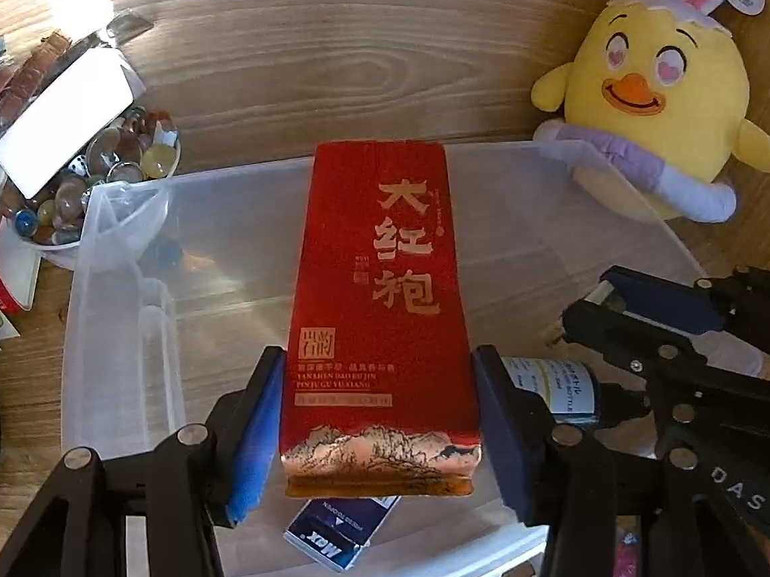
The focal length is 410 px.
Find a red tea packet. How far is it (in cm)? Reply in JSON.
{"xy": [379, 308], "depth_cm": 12.3}
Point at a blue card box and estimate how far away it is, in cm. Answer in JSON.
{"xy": [339, 529], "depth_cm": 12.7}
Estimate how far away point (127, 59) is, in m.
0.190
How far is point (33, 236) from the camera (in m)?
0.148
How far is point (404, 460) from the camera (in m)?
0.098
